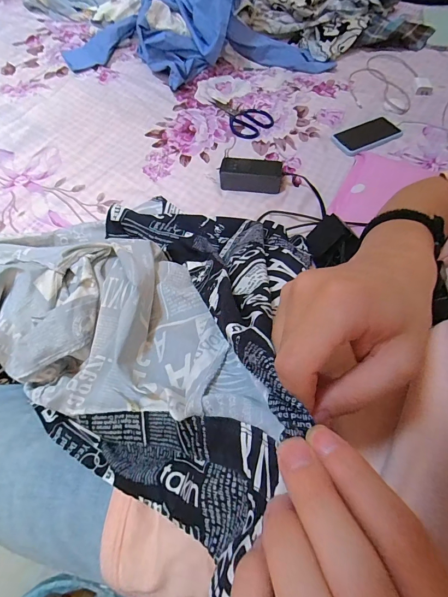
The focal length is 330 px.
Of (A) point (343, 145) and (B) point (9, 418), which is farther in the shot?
(A) point (343, 145)

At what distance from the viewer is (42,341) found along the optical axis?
0.387m

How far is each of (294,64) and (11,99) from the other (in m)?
0.793

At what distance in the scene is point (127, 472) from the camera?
0.309m

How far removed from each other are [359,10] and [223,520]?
1.324 meters

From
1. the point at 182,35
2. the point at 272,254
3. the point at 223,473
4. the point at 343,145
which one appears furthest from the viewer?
the point at 182,35

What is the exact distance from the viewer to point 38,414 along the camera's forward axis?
400mm

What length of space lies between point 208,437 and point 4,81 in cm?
114.0

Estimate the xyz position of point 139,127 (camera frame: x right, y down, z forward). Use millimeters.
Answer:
(-214, -436, 801)

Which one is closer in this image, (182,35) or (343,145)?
(343,145)

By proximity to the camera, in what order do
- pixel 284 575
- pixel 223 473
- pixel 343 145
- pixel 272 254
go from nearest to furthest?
pixel 284 575 → pixel 223 473 → pixel 272 254 → pixel 343 145

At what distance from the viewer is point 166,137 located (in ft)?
2.557

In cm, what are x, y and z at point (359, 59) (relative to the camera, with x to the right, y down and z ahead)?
(40.7, -72.4, 92.6)

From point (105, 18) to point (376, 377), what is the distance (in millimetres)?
1297

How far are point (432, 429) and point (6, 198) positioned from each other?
817 millimetres

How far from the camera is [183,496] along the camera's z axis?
261 mm

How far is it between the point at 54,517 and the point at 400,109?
1.051 m

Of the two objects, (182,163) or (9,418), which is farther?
(182,163)

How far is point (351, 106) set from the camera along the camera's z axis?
2.675 feet

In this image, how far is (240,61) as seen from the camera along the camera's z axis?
35.86 inches

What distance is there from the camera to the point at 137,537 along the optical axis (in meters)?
0.310

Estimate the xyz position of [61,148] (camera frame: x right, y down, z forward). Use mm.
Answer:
(-385, -359, 760)

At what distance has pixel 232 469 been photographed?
22.8 cm
